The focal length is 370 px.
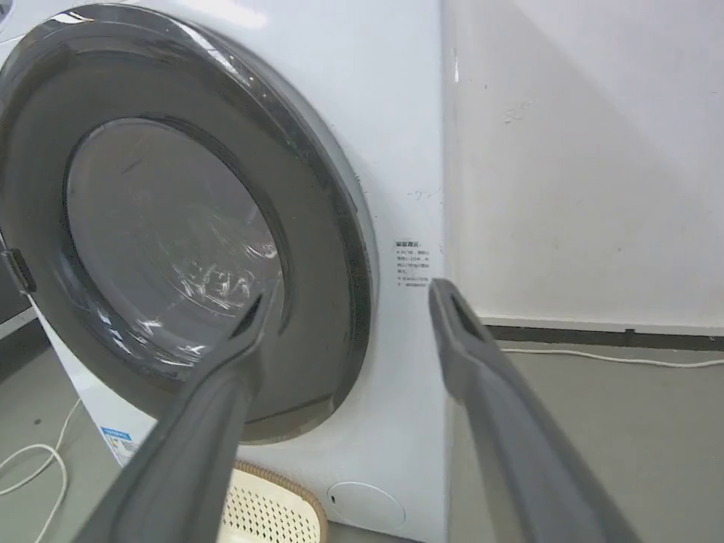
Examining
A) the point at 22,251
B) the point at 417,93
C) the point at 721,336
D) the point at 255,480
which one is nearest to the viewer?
the point at 417,93

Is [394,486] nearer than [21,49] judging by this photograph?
No

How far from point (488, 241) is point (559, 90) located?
33.3 centimetres

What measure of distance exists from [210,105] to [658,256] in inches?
35.62

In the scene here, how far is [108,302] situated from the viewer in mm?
486

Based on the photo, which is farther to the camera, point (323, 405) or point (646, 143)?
point (646, 143)

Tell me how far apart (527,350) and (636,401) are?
23.9 centimetres

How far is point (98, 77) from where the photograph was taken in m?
0.317

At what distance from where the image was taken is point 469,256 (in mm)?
903

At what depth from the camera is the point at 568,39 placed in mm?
675

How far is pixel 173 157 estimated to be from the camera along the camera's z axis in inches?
15.30

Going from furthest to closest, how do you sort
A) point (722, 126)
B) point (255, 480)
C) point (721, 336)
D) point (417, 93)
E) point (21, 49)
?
point (721, 336)
point (722, 126)
point (255, 480)
point (21, 49)
point (417, 93)

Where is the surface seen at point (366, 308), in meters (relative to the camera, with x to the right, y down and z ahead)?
(0.004, 0.032, 0.317)

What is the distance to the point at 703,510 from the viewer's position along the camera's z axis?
556 mm

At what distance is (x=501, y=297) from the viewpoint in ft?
3.044

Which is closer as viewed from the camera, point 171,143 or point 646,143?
point 171,143

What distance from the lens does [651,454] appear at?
2.142ft

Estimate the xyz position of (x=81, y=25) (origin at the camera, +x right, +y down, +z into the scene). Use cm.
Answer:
(-23.9, -21.1, 29.1)

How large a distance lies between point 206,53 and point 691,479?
2.950ft

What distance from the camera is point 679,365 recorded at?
2.700ft

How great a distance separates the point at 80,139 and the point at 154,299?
22.7 centimetres

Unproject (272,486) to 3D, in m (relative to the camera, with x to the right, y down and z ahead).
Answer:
(-0.128, 0.308, 0.519)

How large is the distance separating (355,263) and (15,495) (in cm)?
91.6
